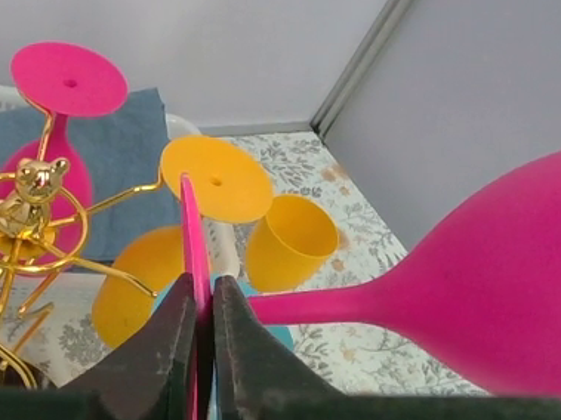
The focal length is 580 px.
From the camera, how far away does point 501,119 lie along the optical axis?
0.849 meters

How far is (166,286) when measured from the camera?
0.373 m

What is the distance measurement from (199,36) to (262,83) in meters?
0.177

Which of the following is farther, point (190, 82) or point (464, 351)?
point (190, 82)

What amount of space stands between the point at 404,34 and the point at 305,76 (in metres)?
0.169

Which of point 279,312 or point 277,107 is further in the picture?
point 277,107

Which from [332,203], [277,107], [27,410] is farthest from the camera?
[277,107]

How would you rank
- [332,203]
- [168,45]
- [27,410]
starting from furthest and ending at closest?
[332,203] → [168,45] → [27,410]

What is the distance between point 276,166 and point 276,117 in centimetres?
13.4

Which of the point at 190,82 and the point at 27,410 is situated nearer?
the point at 27,410

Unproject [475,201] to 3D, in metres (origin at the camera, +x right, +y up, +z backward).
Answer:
(0.055, 0.002, -0.170)

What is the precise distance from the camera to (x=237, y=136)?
93.8 cm

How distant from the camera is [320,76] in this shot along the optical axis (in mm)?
994

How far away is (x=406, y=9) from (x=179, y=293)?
2.968 ft

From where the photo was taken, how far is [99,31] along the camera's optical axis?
68.2cm

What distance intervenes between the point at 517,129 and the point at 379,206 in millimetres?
269

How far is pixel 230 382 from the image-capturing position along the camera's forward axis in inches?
3.17

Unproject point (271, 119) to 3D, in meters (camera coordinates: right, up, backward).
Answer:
(-0.018, 0.159, -1.016)

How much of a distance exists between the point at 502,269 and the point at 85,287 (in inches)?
17.47

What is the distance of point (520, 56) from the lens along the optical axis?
819mm

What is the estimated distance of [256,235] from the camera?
1.931ft

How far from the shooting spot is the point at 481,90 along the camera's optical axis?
866 mm

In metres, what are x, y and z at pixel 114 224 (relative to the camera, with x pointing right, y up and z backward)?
(-0.178, -0.015, -0.602)
